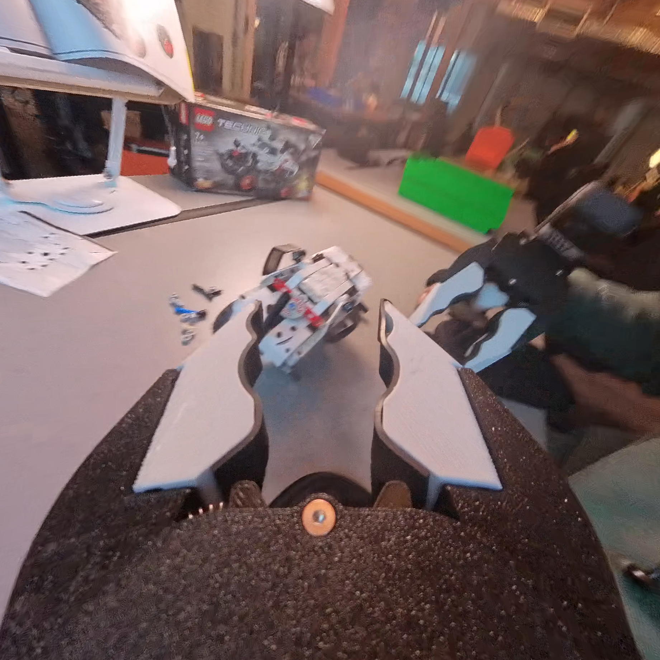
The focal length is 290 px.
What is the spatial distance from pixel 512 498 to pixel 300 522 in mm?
43

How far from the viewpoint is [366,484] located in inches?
9.17

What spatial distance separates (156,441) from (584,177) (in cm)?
536.7

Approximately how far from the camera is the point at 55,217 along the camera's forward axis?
37.4 cm

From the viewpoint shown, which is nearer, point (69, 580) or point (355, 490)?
point (69, 580)

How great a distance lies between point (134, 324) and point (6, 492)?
0.16 m

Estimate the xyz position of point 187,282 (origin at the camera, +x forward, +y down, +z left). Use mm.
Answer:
(359, -58, 177)

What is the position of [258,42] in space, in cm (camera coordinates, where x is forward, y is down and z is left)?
(62.9, -61.2, 15.3)

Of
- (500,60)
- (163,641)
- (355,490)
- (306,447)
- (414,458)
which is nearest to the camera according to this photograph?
(163,641)

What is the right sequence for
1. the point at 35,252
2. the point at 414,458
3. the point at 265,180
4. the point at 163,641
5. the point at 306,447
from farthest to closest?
the point at 265,180
the point at 35,252
the point at 306,447
the point at 414,458
the point at 163,641

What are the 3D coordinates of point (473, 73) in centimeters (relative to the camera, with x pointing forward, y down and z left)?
(432.0, -371.5, -208.3)

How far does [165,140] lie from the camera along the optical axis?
6.429 ft

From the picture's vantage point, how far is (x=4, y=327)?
247mm

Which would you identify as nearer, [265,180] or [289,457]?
[289,457]

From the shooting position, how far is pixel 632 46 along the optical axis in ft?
12.66

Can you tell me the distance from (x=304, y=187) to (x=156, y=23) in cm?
34.5

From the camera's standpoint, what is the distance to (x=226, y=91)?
2.29 metres

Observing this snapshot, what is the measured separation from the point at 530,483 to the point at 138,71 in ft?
1.76

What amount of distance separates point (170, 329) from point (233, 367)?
0.24 m

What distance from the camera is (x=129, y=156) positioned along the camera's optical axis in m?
1.78

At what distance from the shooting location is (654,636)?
0.16 m

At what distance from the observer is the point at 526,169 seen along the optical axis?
3276 mm

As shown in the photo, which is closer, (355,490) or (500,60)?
(355,490)
